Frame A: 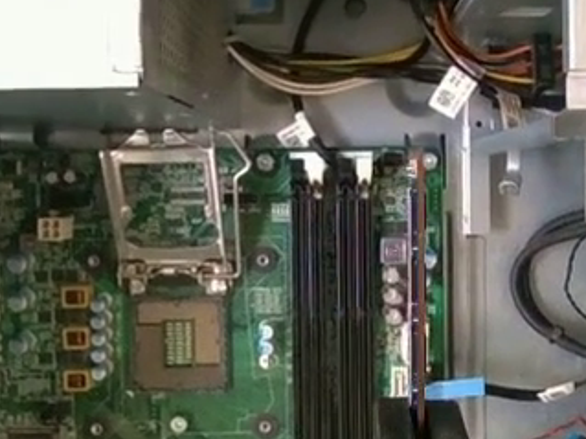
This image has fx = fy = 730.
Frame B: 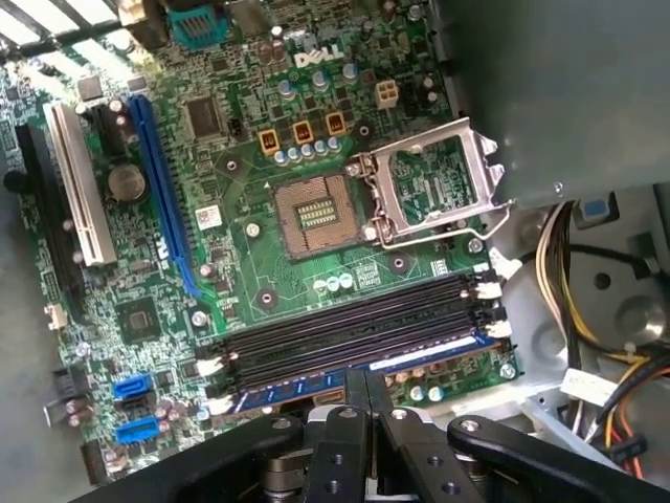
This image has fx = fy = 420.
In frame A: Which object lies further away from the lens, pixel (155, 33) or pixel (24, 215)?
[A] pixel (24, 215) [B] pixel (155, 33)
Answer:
[A] pixel (24, 215)
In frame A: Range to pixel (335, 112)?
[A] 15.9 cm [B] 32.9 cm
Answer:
[B] 32.9 cm
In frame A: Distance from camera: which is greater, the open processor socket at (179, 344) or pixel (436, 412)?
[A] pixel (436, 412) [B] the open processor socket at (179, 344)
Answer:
[B] the open processor socket at (179, 344)
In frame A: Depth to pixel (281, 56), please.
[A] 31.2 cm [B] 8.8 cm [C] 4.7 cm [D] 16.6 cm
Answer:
[A] 31.2 cm
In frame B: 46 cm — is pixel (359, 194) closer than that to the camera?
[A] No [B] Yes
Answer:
[B] Yes
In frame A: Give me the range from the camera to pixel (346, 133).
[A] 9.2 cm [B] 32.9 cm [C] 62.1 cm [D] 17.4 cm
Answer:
[B] 32.9 cm
